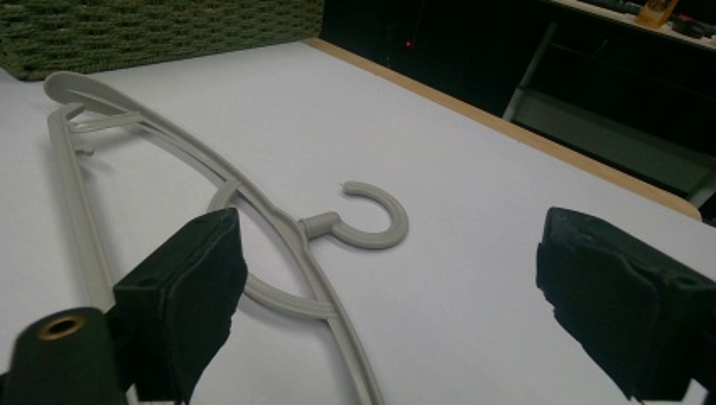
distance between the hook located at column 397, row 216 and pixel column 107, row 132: 224 mm.
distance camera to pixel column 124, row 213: 215 mm.
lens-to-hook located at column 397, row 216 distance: 262 mm.
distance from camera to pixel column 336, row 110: 380 mm.
